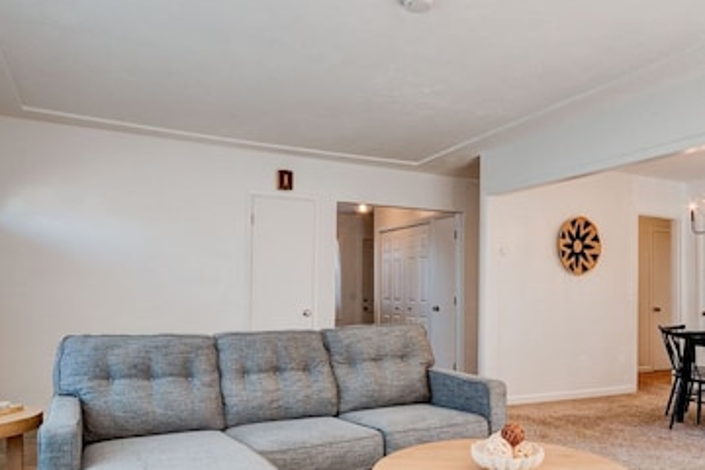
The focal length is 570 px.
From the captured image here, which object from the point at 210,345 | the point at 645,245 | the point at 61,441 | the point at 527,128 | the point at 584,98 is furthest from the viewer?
the point at 645,245

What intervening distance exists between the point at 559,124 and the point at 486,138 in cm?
67

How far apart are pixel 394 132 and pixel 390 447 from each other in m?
2.88

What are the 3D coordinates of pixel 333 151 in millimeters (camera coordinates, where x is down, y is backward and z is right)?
(-774, -5579, -145)

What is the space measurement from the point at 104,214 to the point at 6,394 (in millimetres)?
1562

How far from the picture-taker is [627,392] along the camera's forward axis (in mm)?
5796

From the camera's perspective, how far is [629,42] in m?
2.97

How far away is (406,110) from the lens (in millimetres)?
4269

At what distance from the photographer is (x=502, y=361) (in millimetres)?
5339

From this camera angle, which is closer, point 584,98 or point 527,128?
point 584,98

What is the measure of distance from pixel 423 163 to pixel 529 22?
122 inches

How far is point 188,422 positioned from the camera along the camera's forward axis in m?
2.73

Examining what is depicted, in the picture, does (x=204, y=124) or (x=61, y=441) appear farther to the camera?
(x=204, y=124)

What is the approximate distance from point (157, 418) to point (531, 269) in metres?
4.00

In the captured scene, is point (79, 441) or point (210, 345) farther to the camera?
point (210, 345)

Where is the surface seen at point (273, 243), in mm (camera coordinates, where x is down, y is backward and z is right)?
(103, -5559, -721)

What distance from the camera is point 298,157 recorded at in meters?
5.74

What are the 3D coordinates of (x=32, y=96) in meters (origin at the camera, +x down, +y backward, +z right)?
(-0.93, -4.31, -2.16)

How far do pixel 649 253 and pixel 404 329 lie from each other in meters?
5.60

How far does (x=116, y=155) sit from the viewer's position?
5.12 m

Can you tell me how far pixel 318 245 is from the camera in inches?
226

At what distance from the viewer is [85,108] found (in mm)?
4521

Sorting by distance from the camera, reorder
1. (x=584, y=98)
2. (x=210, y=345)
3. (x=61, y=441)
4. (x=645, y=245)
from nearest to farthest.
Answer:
(x=61, y=441) → (x=210, y=345) → (x=584, y=98) → (x=645, y=245)
